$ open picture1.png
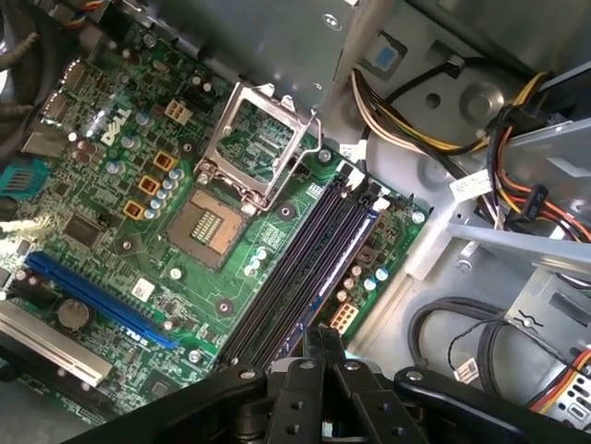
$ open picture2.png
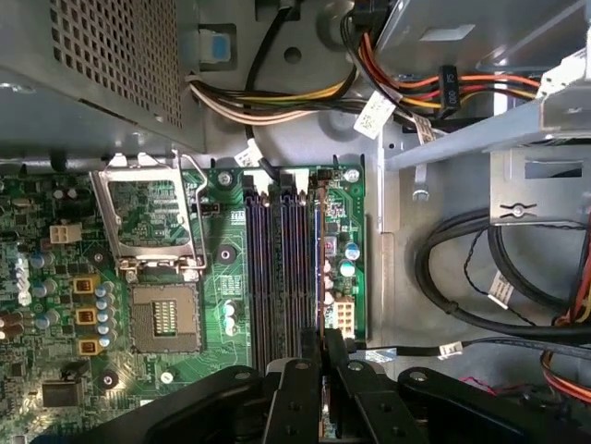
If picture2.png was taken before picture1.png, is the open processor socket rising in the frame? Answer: yes
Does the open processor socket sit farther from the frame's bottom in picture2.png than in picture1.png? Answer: no
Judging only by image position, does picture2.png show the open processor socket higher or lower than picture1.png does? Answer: lower
